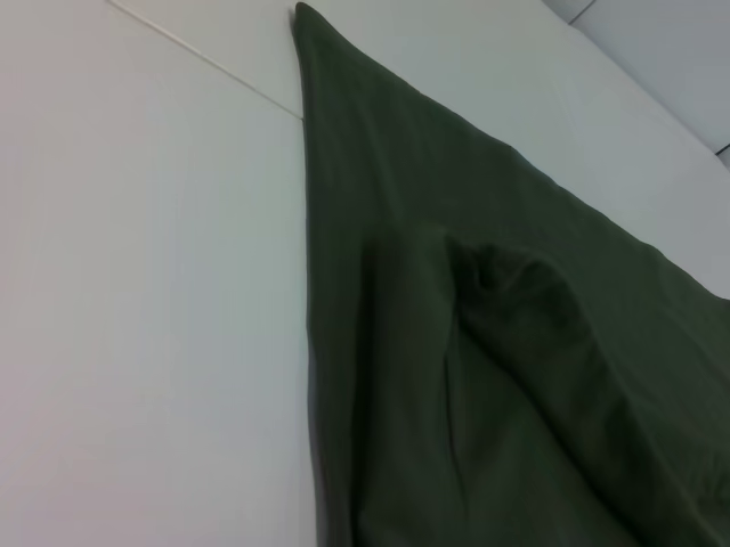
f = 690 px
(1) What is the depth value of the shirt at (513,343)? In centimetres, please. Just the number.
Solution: 32
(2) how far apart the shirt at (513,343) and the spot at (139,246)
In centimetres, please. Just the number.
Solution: 17
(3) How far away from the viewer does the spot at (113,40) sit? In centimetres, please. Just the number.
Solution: 29
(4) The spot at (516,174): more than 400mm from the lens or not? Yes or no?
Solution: Yes.
